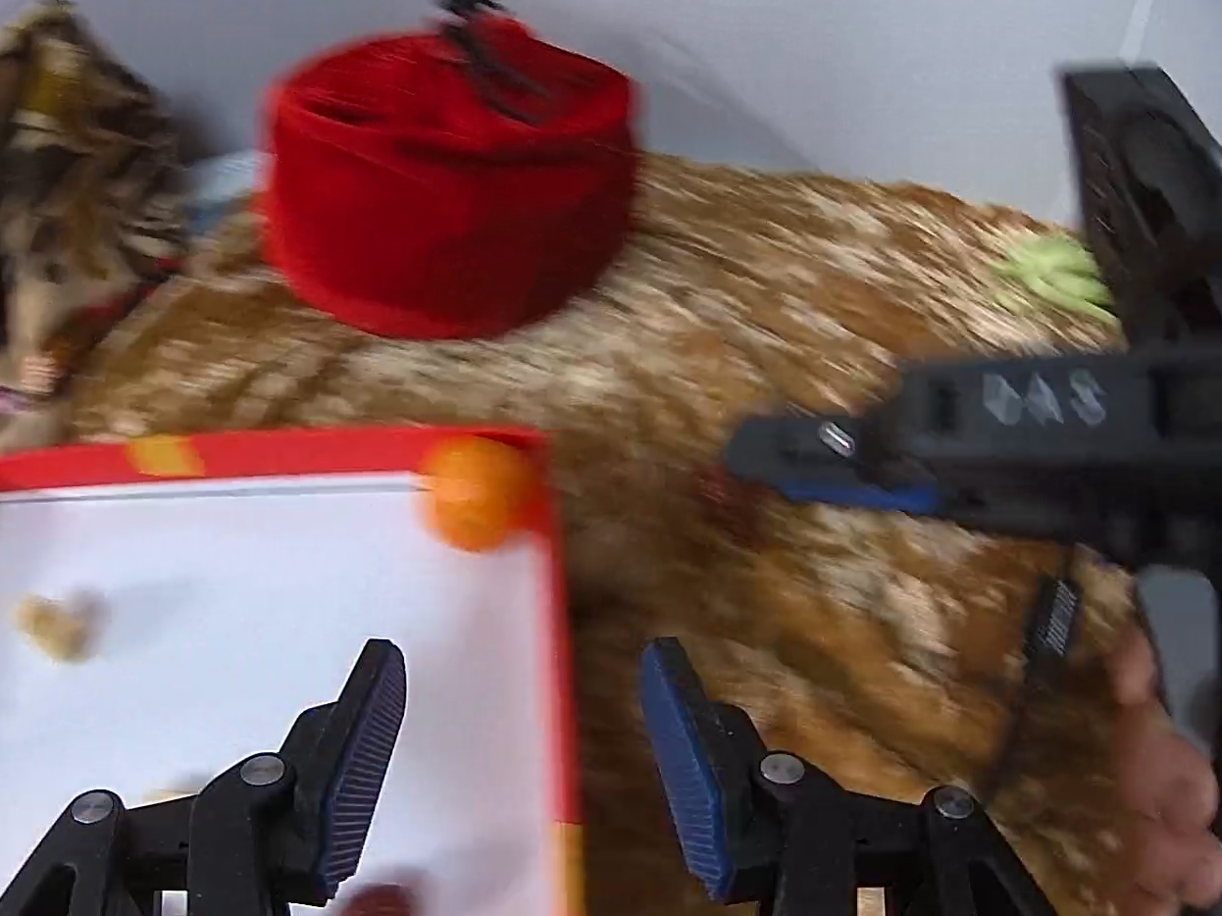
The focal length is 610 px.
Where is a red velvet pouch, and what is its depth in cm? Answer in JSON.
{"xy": [449, 202], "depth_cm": 18.5}
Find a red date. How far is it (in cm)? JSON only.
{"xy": [371, 913], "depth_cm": 13.0}
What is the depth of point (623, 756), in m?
0.160
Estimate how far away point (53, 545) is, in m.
0.187
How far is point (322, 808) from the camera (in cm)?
6.9
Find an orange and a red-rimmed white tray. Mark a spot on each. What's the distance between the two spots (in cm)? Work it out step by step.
Orange: at (476, 491), depth ≈ 17.0 cm
Red-rimmed white tray: at (486, 654), depth ≈ 17.3 cm
Offset in the image plane ≈ 4.8 cm
Depth offset = 17.3 − 17.0 = 0.3 cm
Total distance = √(offset in the image plane² + depth offset²) = √(4.8² + 0.3²) = 4.8 cm
